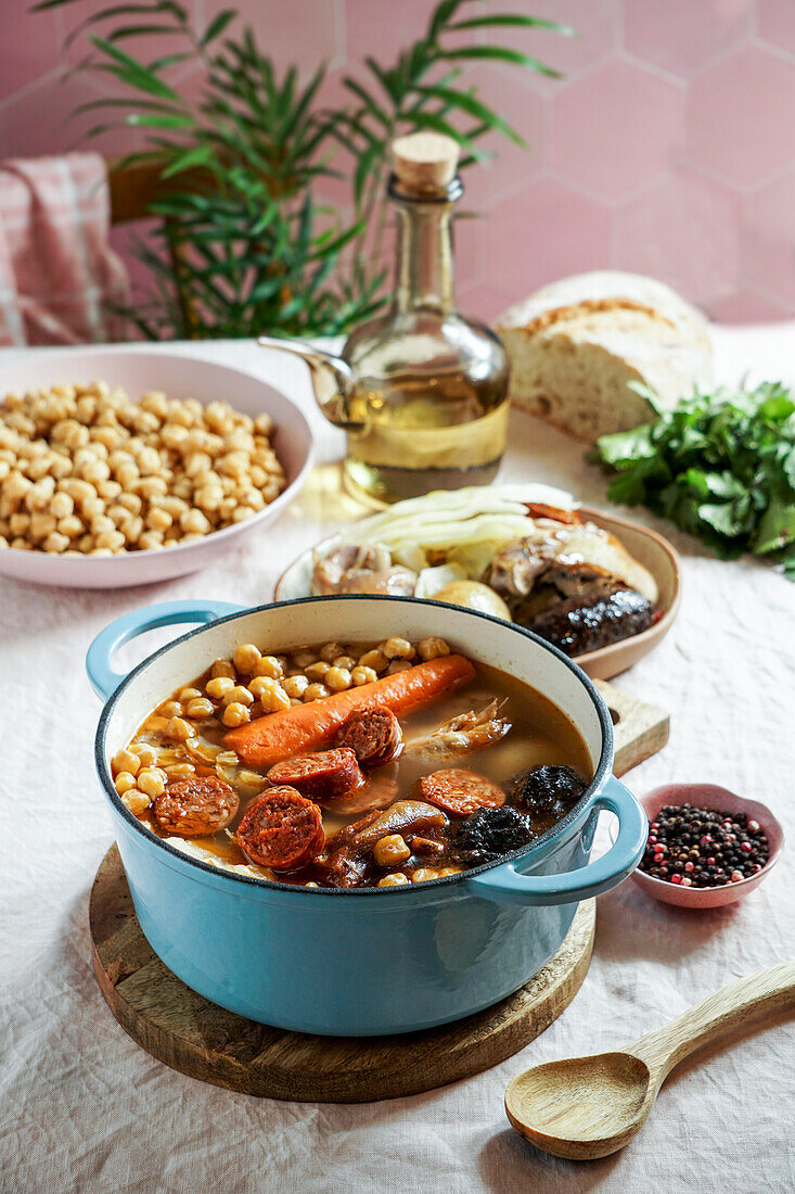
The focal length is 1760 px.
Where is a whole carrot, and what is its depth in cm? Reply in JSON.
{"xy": [338, 711], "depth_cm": 86.0}
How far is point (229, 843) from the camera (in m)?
0.784
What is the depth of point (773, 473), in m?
1.137
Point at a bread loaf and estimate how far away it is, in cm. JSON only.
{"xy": [604, 350], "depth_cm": 126.5}
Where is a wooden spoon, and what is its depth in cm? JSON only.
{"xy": [631, 1072], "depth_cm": 77.1}
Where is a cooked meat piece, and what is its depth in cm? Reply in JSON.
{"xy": [568, 550], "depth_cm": 104.0}
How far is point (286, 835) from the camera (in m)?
0.767
